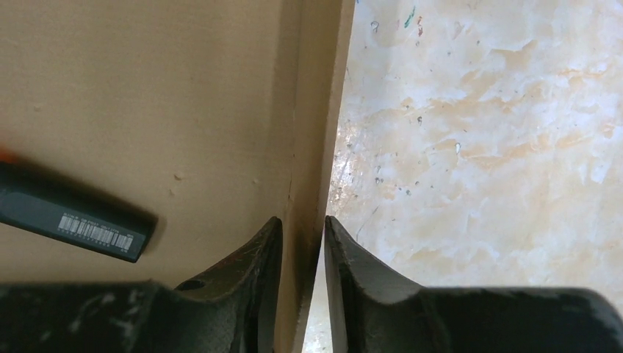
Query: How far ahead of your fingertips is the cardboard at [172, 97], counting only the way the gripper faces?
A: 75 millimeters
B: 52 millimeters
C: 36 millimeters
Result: B
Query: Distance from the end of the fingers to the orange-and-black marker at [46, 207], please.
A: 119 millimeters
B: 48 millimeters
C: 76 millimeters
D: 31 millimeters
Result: A
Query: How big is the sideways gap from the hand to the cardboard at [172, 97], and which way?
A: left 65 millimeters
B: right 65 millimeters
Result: A
